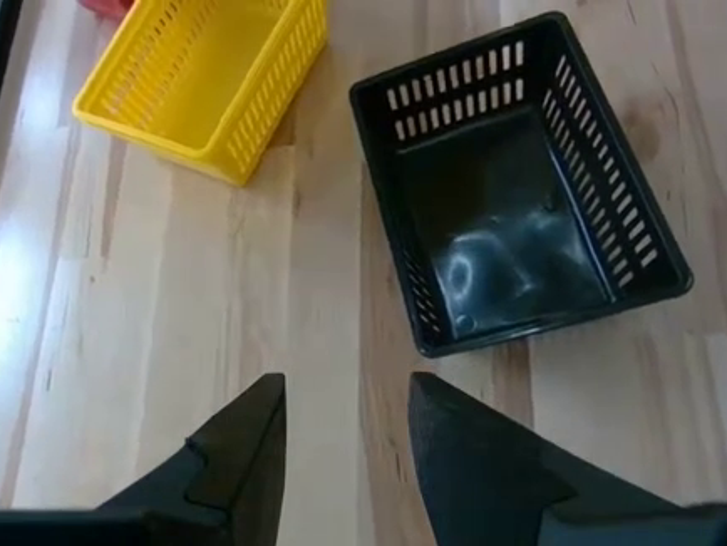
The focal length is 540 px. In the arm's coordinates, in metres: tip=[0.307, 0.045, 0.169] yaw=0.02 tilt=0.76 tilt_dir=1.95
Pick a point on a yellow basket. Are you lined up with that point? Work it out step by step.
Yellow basket: at (201, 69)
Spot straight below the gripper: (441, 463)
Offset right in the picture ≈ -0.149 m
Offset up in the picture ≈ 0.286 m
Picture right, in the arm's axes = (cos(yaw), sin(yaw)) = (cos(0.02), sin(0.02)) = (1.000, 0.020)
Picture up, in the arm's axes = (-sin(yaw), cos(yaw)) = (-0.020, 1.000)
Move = offset right × picture right + offset up × picture up = -0.149 × (1.000, 0.020) + 0.286 × (-0.020, 1.000) = (-0.155, 0.283) m
Target = tip + move = (0.307, 0.045) + (-0.155, 0.283) = (0.152, 0.328) m
Distance to move = √((-0.155)² + 0.283²) = 0.323 m
Lined up (within 0.02 m)? 0.323 ≥ 0.02, so no
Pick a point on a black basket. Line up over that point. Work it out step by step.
Black basket: at (536, 250)
Spot straight below the gripper: (441, 463)
Offset right in the picture ≈ 0.060 m
Offset up in the picture ≈ 0.109 m
Picture right, in the arm's axes = (cos(yaw), sin(yaw)) = (cos(0.02), sin(0.02)) = (1.000, 0.020)
Picture up, in the arm's axes = (-sin(yaw), cos(yaw)) = (-0.020, 1.000)
Move = offset right × picture right + offset up × picture up = 0.060 × (1.000, 0.020) + 0.109 × (-0.020, 1.000) = (0.058, 0.110) m
Target = tip + move = (0.307, 0.045) + (0.058, 0.110) = (0.365, 0.155) m
Distance to move = √(0.058² + 0.110²) = 0.124 m
Lined up before moving (within 0.02 m)? 0.124 ≥ 0.02, so no
